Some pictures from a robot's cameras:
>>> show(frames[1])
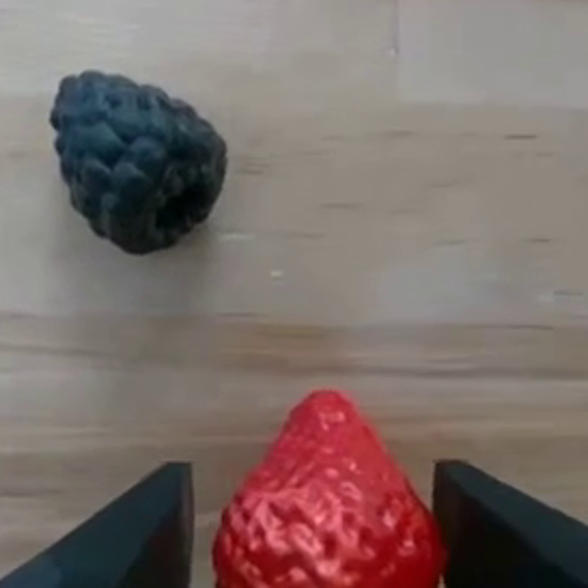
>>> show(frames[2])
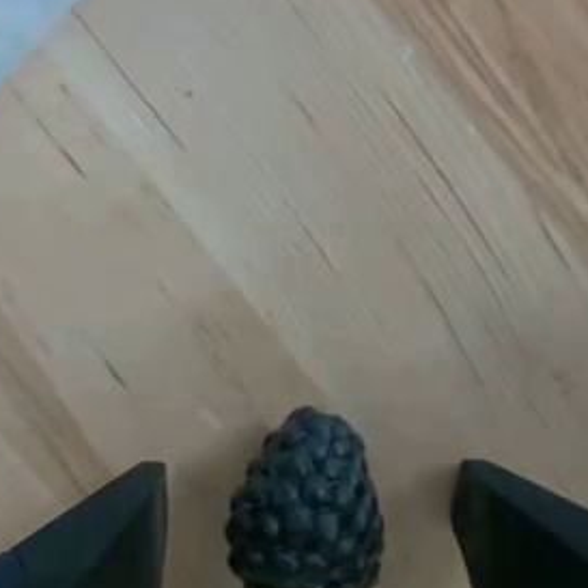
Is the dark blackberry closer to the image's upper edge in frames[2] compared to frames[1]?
no
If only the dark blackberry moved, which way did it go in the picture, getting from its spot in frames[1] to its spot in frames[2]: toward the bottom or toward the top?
toward the bottom
